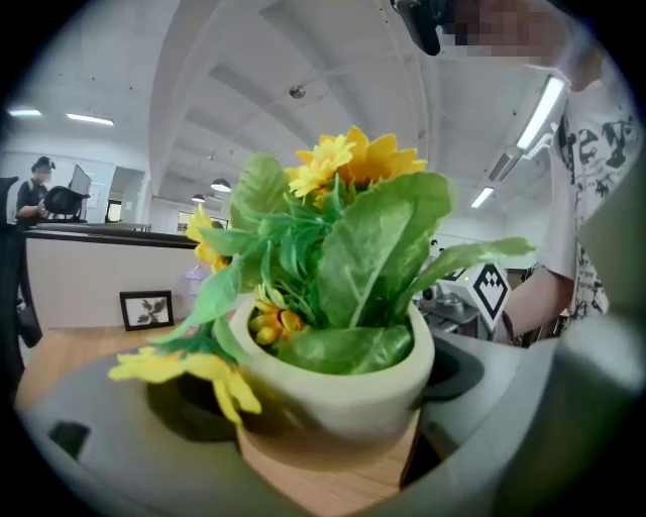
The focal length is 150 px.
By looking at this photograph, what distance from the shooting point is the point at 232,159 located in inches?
136.99

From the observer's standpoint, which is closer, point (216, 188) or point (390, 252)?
point (390, 252)

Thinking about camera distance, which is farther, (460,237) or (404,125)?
(460,237)

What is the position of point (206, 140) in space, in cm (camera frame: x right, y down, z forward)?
(-284.8, -277.9, 262.6)

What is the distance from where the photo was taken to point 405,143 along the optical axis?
8.164ft

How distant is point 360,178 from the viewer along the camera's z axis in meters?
0.10

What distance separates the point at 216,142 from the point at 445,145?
5032mm

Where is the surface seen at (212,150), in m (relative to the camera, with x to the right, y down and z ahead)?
(-2.922, -2.740, 3.013)

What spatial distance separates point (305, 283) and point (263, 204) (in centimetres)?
6.2

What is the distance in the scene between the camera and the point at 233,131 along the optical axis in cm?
256.7

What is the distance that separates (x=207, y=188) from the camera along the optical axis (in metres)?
4.43

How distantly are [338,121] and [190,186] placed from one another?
520.8 cm

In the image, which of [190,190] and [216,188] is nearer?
[216,188]

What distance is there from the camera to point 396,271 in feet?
0.27

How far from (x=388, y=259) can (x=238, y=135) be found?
430.3cm

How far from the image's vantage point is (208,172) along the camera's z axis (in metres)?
3.87

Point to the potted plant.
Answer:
(332, 368)

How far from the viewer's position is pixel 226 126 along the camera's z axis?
2375mm
